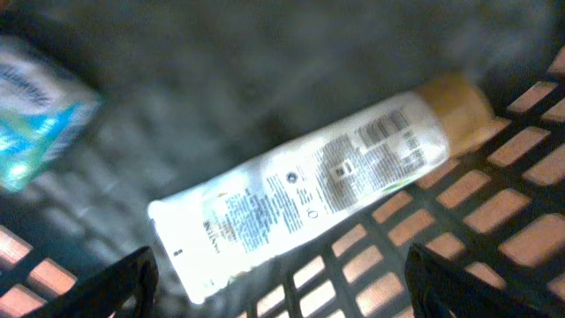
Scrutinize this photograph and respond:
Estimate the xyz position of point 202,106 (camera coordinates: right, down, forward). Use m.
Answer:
(-0.054, -0.035, 0.189)

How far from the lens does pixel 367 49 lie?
0.177 metres

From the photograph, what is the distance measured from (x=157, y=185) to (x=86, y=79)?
80 mm

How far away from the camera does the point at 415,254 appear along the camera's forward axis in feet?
0.297

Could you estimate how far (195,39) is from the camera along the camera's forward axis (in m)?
0.180

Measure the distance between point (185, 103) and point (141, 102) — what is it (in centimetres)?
2.9

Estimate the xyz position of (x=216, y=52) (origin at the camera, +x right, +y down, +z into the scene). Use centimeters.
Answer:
(-4.2, -6.8, 18.1)

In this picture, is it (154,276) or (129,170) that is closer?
(154,276)

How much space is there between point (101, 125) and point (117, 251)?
0.309 feet

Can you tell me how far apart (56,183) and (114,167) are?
0.042 meters

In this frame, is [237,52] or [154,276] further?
[237,52]

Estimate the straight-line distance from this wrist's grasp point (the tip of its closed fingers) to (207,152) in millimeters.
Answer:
120

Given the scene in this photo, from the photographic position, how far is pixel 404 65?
178 mm

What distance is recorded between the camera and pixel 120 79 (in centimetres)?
18.1

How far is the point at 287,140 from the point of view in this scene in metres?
0.193

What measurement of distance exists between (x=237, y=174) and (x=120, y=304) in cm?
12.0

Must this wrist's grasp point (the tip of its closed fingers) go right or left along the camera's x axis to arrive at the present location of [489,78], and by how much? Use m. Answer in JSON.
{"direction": "right", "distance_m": 0.131}

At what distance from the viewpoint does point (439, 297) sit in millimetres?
76

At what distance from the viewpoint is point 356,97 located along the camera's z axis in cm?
18.4

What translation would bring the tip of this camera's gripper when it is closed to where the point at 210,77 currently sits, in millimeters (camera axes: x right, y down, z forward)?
(-46, -87, 90)

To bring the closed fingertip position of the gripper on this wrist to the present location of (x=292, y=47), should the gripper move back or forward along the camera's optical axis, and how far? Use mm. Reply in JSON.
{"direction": "forward", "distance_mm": 83}

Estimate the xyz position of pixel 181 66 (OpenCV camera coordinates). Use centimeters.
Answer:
(-6.6, -6.0, 18.4)

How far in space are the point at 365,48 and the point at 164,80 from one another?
0.130 metres

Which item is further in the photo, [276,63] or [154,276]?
[276,63]

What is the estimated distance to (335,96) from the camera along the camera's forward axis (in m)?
0.184
